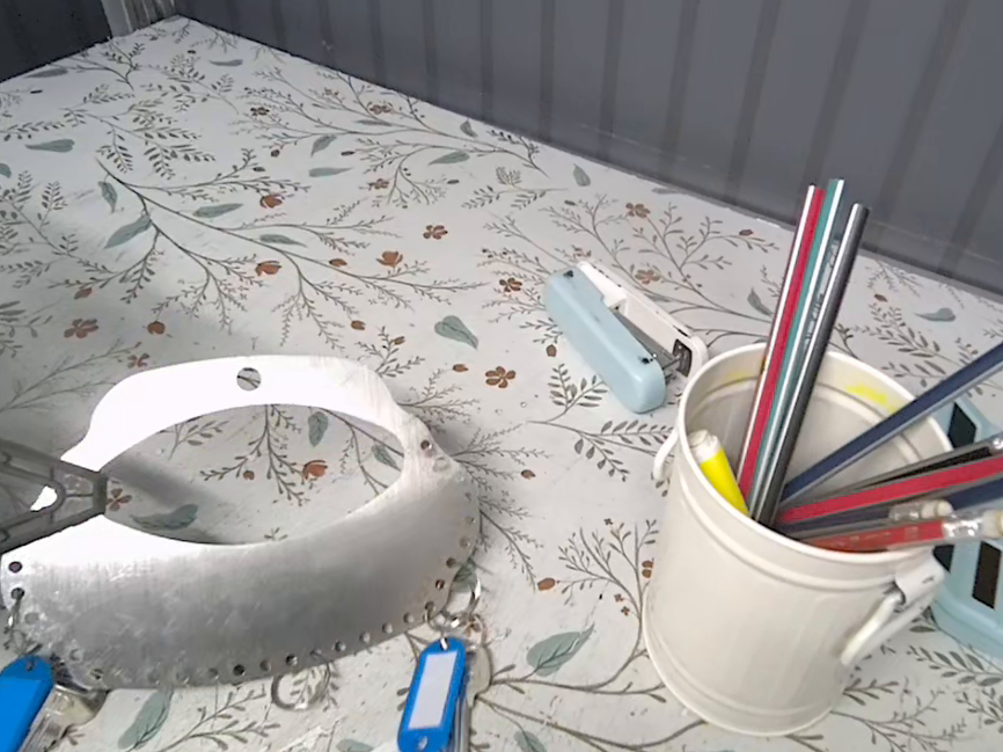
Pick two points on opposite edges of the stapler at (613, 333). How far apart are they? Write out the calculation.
Actual size ~ 5.1 cm
Edges: (586, 362), (647, 300)
Size in the image = sqrt((647 - 586)**2 + (362 - 300)**2) = 87 px
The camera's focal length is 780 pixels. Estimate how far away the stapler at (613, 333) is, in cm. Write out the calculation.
Distance from the camera = focal length * actual size / size in the image = 780 * 5.1 / 87 = 45.7 cm
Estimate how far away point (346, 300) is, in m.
0.473
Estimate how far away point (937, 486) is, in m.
0.252
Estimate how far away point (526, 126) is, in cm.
67.1
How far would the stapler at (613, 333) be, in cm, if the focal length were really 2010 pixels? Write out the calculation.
Distance from the camera = focal length * actual size / size in the image = 2010 * 5.1 / 87 = 117.8 cm
